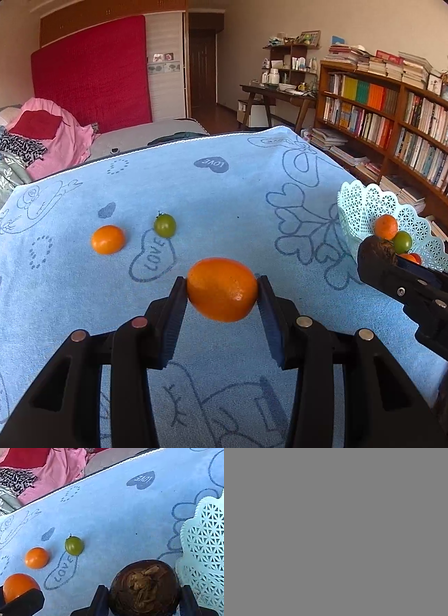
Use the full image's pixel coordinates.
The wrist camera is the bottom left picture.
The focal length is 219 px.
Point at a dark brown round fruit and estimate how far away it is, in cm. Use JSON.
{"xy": [144, 593], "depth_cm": 10.9}
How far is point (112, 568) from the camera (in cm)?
28.2
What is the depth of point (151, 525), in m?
0.317
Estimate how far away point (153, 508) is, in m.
0.344
